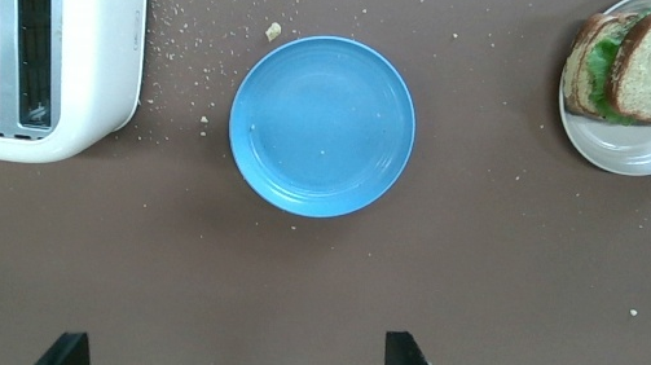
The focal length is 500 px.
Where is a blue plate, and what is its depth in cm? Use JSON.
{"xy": [322, 121], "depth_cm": 54.9}
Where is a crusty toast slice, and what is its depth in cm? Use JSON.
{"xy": [645, 79], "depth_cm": 46.0}
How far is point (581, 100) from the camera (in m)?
0.507
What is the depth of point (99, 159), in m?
0.568
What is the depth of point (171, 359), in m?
0.641
